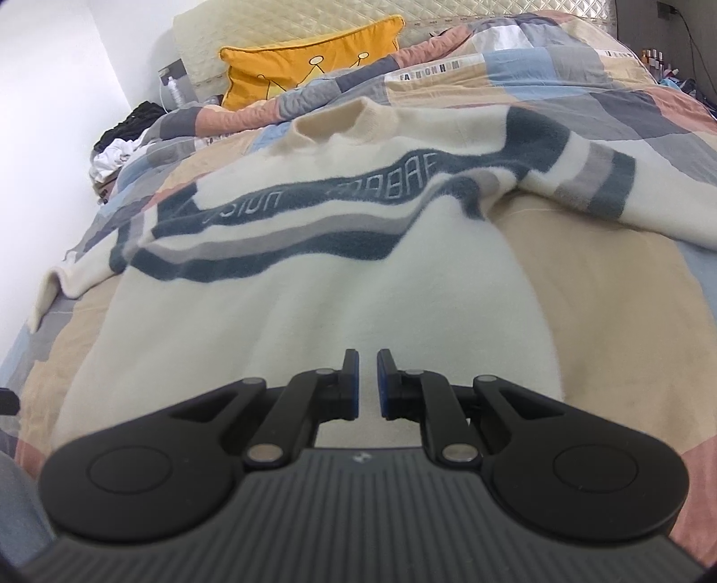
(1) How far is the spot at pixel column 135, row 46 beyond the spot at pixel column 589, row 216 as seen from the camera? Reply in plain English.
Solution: That's about 0.762 metres.
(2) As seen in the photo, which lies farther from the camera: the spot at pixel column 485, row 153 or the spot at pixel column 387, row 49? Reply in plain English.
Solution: the spot at pixel column 387, row 49
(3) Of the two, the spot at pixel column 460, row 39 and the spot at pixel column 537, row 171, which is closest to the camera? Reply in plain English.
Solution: The closer one is the spot at pixel column 537, row 171.
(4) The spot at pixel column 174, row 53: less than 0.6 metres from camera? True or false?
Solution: False
